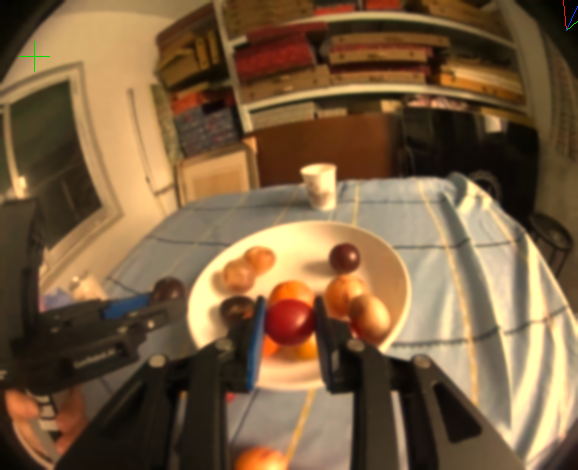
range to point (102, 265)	0.97 m
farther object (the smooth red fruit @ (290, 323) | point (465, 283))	point (465, 283)
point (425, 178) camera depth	0.48 m
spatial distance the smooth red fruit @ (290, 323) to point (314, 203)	0.38 m
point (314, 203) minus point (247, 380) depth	0.39 m
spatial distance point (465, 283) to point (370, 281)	0.13 m
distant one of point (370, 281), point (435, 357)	point (370, 281)
